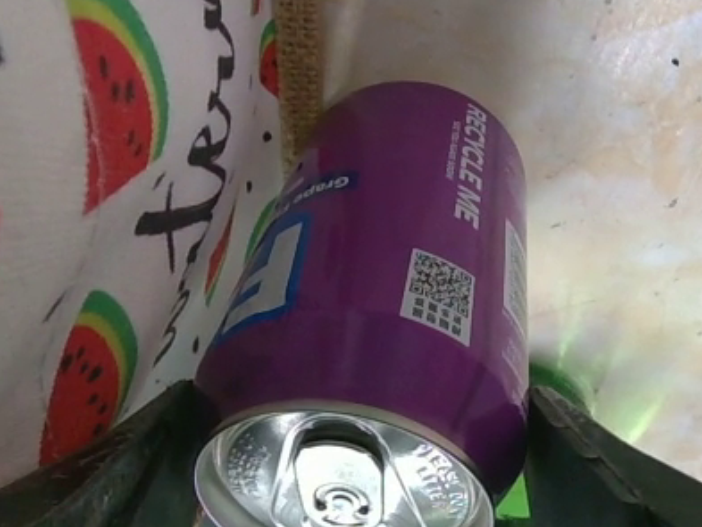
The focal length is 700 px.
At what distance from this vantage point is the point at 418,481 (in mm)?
117

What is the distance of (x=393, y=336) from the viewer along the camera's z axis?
0.113m

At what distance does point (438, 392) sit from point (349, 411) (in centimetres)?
1.5

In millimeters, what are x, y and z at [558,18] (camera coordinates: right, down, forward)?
(53, -62, 177)

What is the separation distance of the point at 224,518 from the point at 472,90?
0.127 metres

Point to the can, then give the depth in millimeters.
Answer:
[374,293], 119 millimeters

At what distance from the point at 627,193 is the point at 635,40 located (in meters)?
0.045

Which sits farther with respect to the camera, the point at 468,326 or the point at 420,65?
the point at 420,65

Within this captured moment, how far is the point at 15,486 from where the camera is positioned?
91mm

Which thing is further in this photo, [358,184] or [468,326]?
[358,184]

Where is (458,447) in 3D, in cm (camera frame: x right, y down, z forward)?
(1.7, 2.9, 10.9)

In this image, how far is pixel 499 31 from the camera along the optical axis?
18.2 centimetres

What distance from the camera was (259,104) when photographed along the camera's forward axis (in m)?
0.189

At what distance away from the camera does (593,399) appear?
0.834 feet

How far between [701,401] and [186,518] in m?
0.200

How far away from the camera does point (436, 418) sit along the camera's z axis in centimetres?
10.9

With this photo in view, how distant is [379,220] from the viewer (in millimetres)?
134

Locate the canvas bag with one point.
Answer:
(52, 220)
